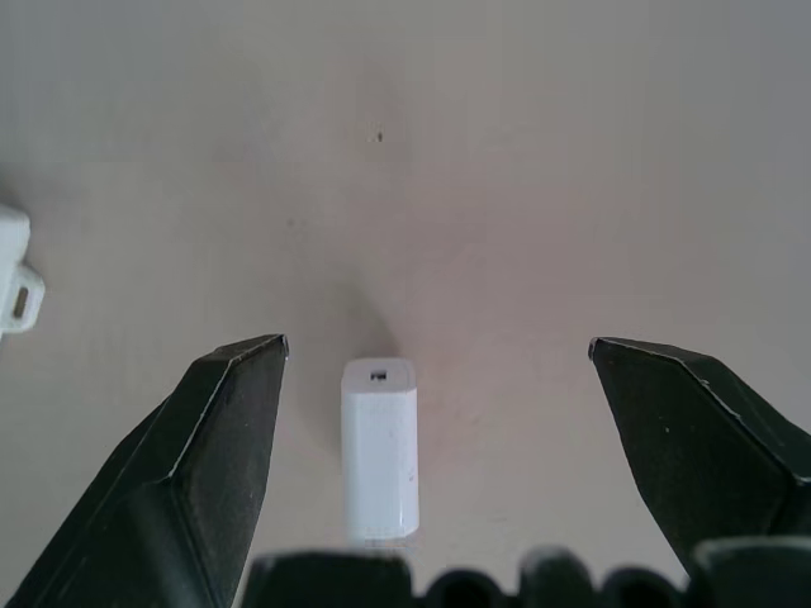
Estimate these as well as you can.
Side to side, the width of the small white cube-shaped charger at [379, 446] is about 0.020 m.
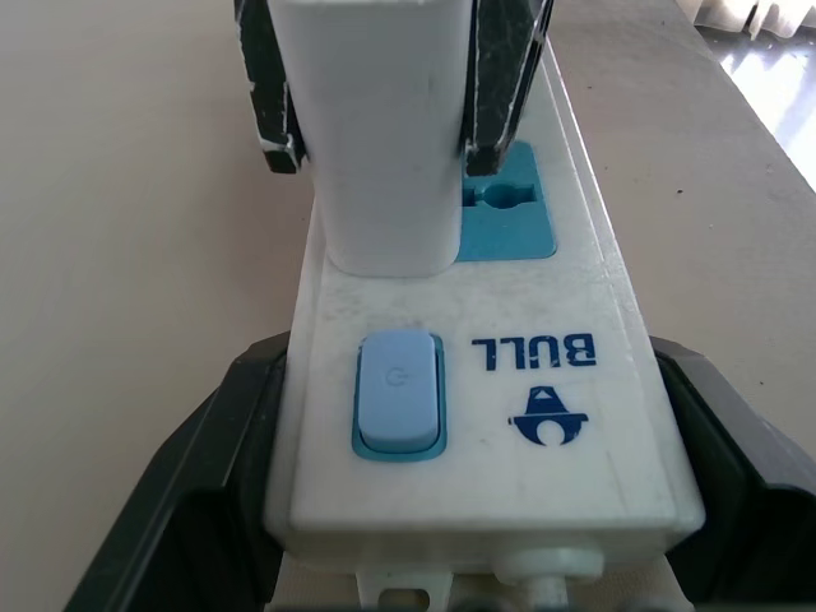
Side to side, the width of the blue switch at [398, 393] is about 0.013 m.
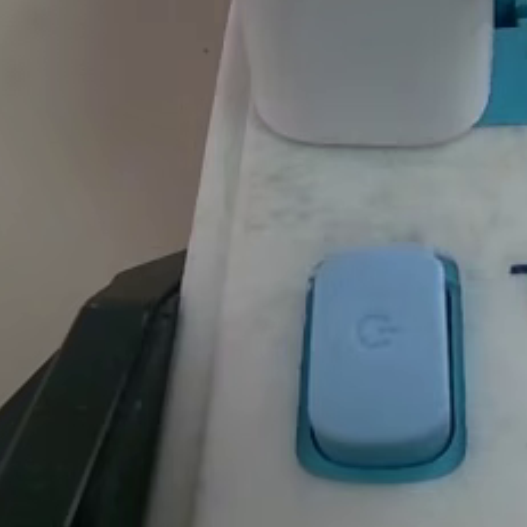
Side to side, the width of the soft blue push button at [379, 354] is about 0.013 m.
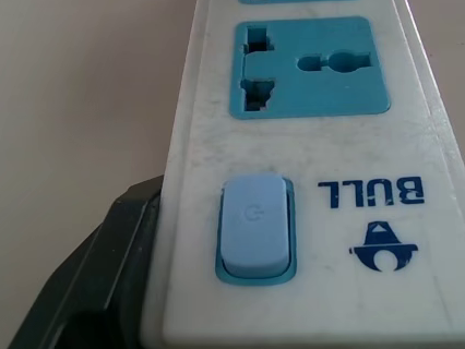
Side to side, the width of the pale blue switch button at [253, 228] is about 0.011 m.
